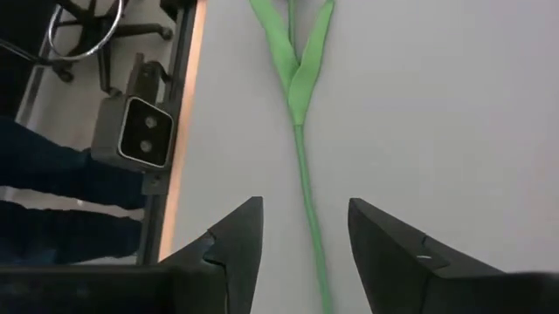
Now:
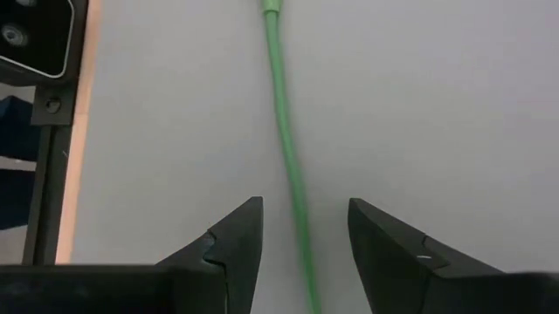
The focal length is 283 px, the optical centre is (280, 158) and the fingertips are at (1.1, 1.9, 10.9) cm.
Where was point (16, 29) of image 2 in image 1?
[146, 141]
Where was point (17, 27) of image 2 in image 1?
[147, 140]
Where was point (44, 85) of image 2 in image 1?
[151, 170]
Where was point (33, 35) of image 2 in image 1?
[153, 143]
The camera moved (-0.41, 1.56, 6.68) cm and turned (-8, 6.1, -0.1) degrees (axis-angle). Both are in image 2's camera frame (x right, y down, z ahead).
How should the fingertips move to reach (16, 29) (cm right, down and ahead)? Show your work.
In image 1: (146, 141)
Lens distortion: small
Corrected for the turn = (146, 141) rotated by (8, -6.1, 0.1) degrees = (104, 98)
Disparity in x = 104 - 16 = 88 px
Pixels from centre = 104 - 280 = -176 px
Depth = (focal length × move right - pixels from centre × move ahead) / disparity = (283 × (-0.41) - (-176) × 6.68) / 88 = (-116.03 - (-1175.68)) / 88 = 1059.65 / 88 = 12.0 cm
Right of the camera = (x - centre x) × depth / focal length = (16 - 280) × 12.0 / 283 = -11.2 cm
Down from the camera = (y - centre y) × depth / focal length = (29 - 158) × 12.0 / 283 = -5.5 cm
Offset = (right, down, depth) - fingertips = (-11.2, -5.5, 12.0) - (1.1, 1.9, 10.9) = (-12.3, -7.4, 1.1) cm
Would the fingertips close on that exact spot? no
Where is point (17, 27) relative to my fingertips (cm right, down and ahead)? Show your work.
In image 1: (147, 140)
Lens distortion: small
Corrected for the turn = (147, 140) rotated by (8, -6.1, 0.1) degrees = (105, 97)
Disparity in x = 105 - 17 = 88 px
Pixels from centre = 105 - 280 = -175 px
Depth = (focal length × move right - pixels from centre × move ahead) / disparity = (283 × (-0.41) - (-175) × 6.68) / 88 = (-116.03 - (-1169)) / 88 = 1052.97 / 88 = 12.0 cm
Right of the camera ≈ -11.3 cm
Down from the camera ≈ -5.6 cm
Offset = (right, down, depth) - fingertips = (-11.3, -5.6, 12.0) - (1.1, 1.9, 10.9) = (-12.4, -7.5, 1.1) cm
Would the fingertips close on that exact spot? no
